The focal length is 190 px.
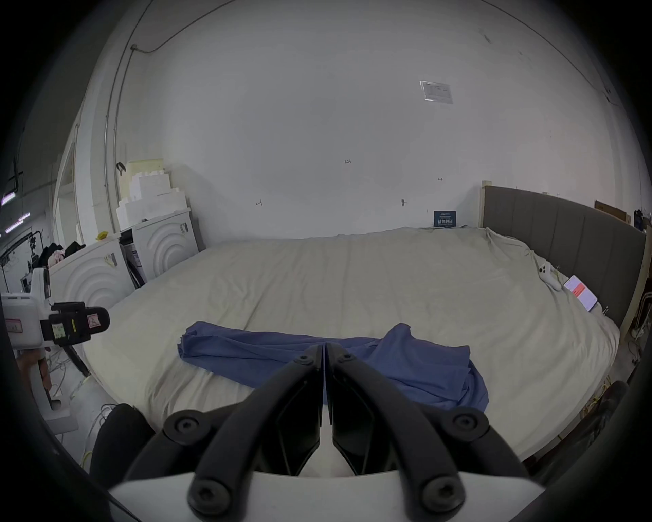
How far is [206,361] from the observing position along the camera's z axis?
0.335 meters

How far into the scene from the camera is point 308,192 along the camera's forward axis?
48.09 inches

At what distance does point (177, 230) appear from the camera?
1.138m

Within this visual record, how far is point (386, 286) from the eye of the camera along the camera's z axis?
571 millimetres

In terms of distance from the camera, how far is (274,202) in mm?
1277

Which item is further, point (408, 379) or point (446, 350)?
point (446, 350)

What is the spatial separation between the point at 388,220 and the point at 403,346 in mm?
1037

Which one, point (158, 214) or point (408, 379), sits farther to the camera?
point (158, 214)

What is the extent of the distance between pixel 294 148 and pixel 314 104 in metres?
0.339

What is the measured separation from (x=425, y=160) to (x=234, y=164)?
1326mm

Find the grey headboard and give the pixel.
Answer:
[564,232]

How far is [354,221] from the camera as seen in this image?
1.254 metres

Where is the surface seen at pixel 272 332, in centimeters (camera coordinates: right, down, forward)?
(-12.7, 16.8, 42.4)

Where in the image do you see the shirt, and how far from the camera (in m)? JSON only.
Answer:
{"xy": [247, 348], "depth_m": 0.365}

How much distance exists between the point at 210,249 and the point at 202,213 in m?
0.432

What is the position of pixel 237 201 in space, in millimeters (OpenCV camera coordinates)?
(-664, -452, 1305)

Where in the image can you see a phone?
[580, 293]

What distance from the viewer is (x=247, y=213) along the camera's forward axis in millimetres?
1333

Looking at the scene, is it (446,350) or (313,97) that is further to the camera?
(313,97)

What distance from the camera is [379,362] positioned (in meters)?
0.293
